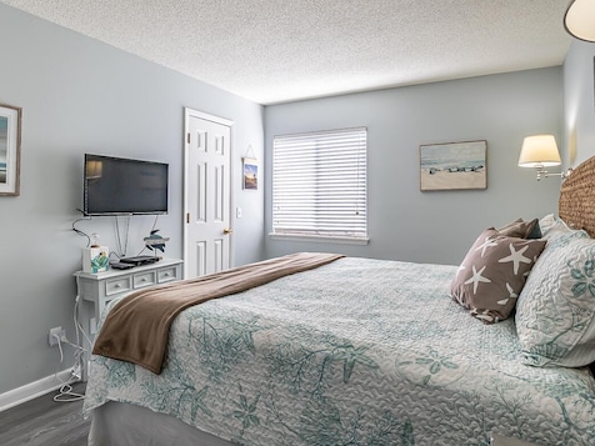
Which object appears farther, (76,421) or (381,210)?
(381,210)

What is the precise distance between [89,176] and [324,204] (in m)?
2.77

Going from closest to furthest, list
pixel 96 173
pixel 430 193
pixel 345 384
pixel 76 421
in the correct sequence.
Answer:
pixel 345 384 < pixel 76 421 < pixel 96 173 < pixel 430 193

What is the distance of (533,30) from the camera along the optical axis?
2.94 metres

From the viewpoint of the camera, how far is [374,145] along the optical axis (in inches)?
176

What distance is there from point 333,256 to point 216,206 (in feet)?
5.81

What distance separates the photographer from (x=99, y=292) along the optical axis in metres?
2.69

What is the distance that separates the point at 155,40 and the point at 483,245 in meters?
2.83

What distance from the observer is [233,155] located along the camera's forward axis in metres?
4.59

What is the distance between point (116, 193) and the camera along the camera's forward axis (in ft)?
9.90

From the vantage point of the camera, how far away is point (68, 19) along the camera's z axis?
268cm

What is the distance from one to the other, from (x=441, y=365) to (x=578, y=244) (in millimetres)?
568

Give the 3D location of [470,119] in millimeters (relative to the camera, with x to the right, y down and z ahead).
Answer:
(1791, -1078, 4006)

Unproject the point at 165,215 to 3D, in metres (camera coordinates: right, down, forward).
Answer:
(-1.27, -0.07, 3.68)

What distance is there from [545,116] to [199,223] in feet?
11.9

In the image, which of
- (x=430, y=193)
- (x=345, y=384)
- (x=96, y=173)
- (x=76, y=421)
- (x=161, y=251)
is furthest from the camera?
(x=430, y=193)

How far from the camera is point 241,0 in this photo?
246cm

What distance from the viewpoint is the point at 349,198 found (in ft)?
15.3

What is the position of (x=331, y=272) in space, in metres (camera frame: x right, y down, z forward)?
(0.23, 0.33, 2.61)

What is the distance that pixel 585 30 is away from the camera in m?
0.75

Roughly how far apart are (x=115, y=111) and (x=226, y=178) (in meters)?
1.56

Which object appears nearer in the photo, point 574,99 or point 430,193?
point 574,99

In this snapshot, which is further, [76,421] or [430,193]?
[430,193]
